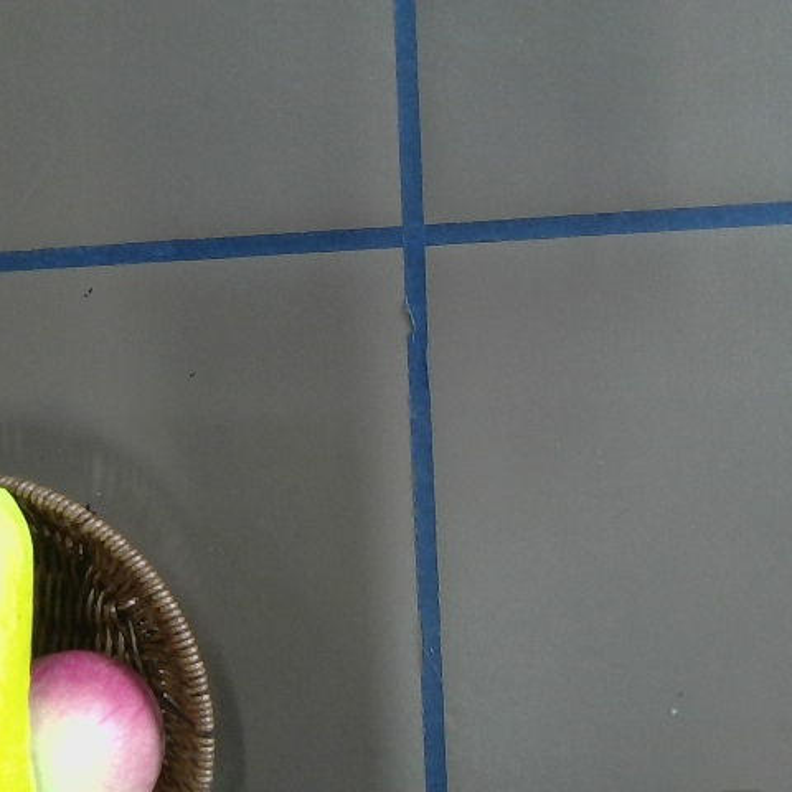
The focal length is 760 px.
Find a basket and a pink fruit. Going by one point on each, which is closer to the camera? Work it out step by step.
Basket: pixel (160, 627), depth ≈ 34.3 cm
Pink fruit: pixel (89, 728), depth ≈ 30.6 cm
Depths: 30.6 < 34.3
Closer: pink fruit
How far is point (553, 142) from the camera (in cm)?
35.2
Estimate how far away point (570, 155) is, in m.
0.351
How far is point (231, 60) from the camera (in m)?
0.363
